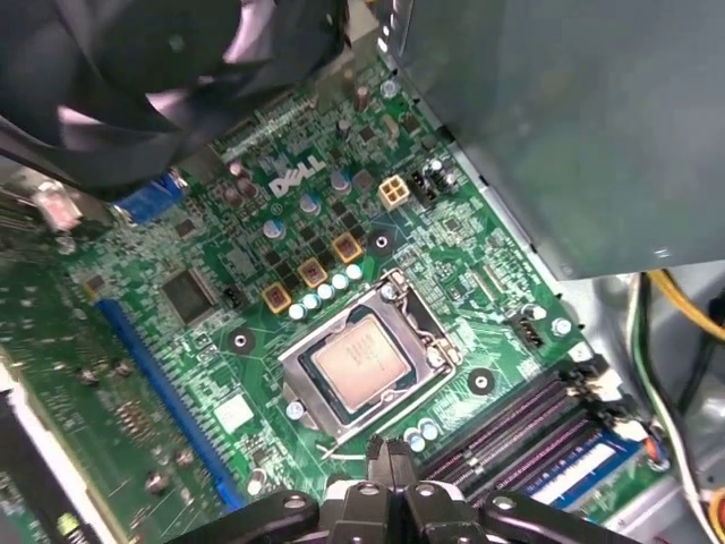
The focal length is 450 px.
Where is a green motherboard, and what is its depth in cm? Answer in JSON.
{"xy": [235, 246], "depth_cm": 19.8}
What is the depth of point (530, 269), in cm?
20.2
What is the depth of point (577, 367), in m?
0.184
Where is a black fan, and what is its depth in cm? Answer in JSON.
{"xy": [117, 85], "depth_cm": 10.6}
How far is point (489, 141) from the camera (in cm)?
18.5
